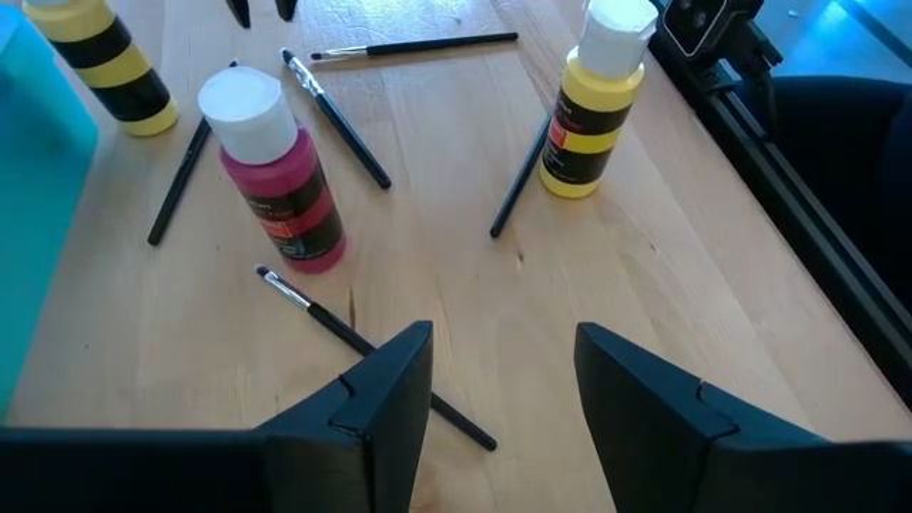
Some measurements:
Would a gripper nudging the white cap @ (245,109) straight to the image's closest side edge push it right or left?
left
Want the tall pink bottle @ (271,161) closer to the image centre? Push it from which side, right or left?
left
